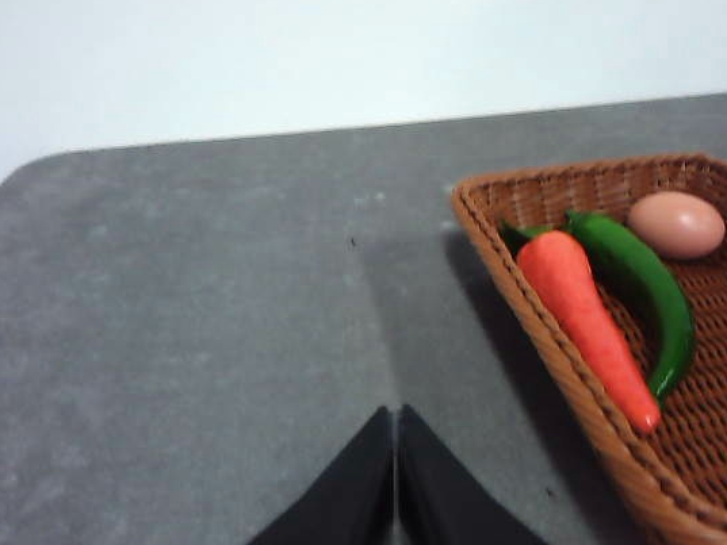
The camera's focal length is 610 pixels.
what is distance of the carrot to the camera
[centimetres] Answer: around 31.0 centimeters
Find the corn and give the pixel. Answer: This photo doesn't show any corn.
How far into the scene is the egg, counting from the camera? [centimetres] Answer: around 38.3 centimeters
What is the depth value of the basket at 548,356? [centimetres] Answer: around 25.7 centimeters
I'd like to know which is nearer the camera: point 516,386 or point 542,503. Answer: point 542,503
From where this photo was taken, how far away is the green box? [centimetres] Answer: The camera can't see the green box from here.
Find a green pepper and give the pixel. Answer: 646,291
